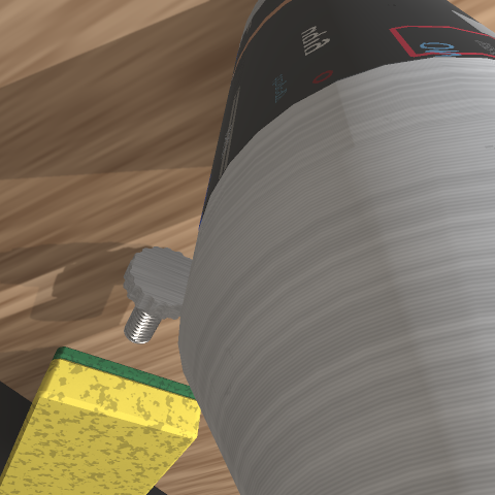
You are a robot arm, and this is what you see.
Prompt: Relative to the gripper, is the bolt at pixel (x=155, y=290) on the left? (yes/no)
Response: yes

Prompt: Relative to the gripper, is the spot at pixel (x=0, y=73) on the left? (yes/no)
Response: yes

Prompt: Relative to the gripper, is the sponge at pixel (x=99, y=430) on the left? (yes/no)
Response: yes

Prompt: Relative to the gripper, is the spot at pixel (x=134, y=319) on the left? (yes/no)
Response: yes

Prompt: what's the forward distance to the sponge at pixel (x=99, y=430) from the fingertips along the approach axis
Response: 0.028 meters

